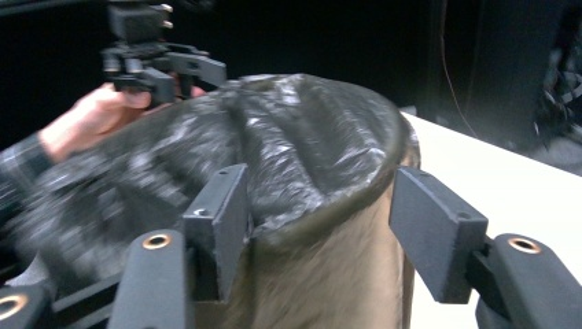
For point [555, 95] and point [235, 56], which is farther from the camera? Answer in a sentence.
Seen from the camera, of point [555, 95] and point [235, 56] the further one is point [555, 95].

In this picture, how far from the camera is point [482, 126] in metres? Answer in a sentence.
Point [482, 126] lies at roughly 1.53m from the camera.

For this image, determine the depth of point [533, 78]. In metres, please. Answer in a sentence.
The camera sees point [533, 78] at a depth of 1.29m.

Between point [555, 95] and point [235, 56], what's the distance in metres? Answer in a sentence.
The distance from point [555, 95] to point [235, 56] is 1.55m.

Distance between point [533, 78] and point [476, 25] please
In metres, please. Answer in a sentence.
The 3D distance between point [533, 78] and point [476, 25] comes to 0.34m.

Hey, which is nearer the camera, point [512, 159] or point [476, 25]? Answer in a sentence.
Checking point [512, 159] against point [476, 25], the one with less depth is point [512, 159].

